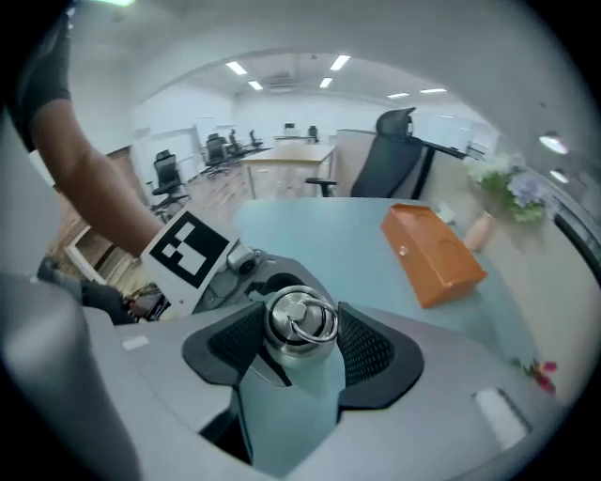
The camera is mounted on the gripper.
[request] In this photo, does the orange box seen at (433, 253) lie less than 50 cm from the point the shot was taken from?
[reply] Yes
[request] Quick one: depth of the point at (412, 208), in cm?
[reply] Approximately 32.4 cm
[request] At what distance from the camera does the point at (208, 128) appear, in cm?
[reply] Approximately 315.8 cm
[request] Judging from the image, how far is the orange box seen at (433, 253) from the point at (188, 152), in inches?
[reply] Approximately 185.0 in
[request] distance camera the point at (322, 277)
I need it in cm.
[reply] Approximately 27.1 cm
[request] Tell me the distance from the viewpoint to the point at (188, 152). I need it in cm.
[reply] Approximately 281.0 cm
